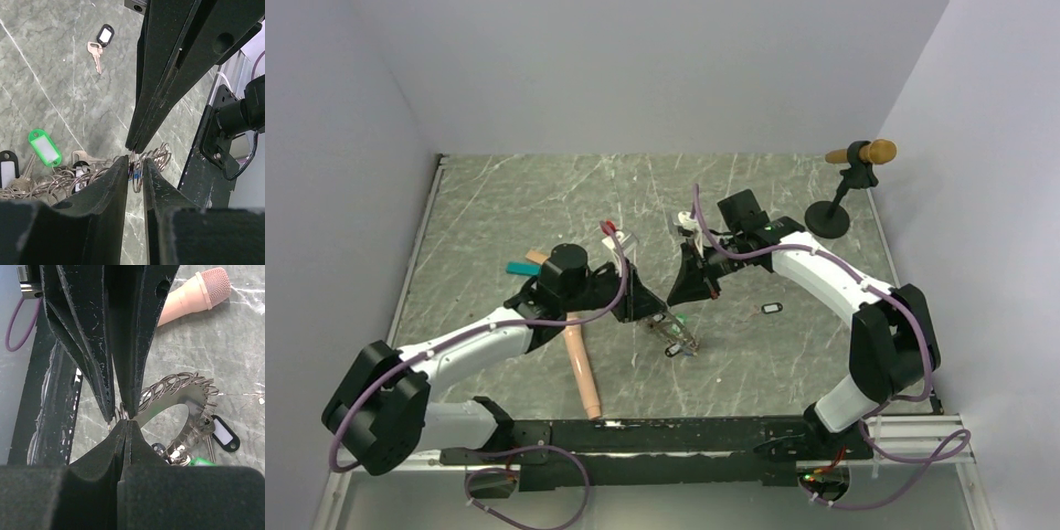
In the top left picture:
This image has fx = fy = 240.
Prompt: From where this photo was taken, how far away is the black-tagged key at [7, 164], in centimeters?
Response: 24.8 cm

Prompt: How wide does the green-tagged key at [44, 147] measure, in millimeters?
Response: 23 mm

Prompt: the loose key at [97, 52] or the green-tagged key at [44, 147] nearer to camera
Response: the green-tagged key

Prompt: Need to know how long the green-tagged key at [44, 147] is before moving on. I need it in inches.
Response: 2.0 in

